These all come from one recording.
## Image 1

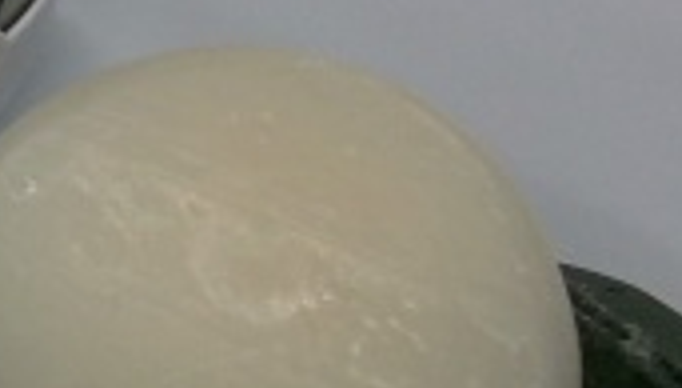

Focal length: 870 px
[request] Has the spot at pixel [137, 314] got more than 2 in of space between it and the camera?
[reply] yes
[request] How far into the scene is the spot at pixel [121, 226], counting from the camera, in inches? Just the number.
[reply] 3.0
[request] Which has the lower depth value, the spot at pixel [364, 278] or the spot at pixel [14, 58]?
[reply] spot at pixel [364, 278]
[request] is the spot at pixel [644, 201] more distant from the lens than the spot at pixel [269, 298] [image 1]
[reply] yes
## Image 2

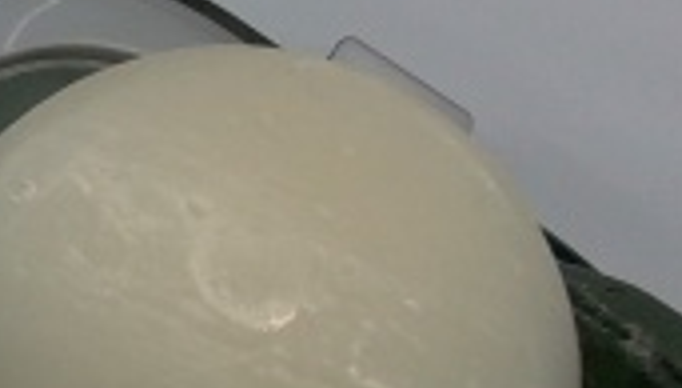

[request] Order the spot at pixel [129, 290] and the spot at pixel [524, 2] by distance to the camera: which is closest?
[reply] spot at pixel [129, 290]
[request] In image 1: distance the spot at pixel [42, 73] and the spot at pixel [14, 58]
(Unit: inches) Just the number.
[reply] 1.7
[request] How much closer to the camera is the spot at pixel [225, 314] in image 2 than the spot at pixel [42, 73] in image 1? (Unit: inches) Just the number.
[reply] 4.5
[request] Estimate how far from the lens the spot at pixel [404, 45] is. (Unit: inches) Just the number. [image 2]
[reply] 7.7
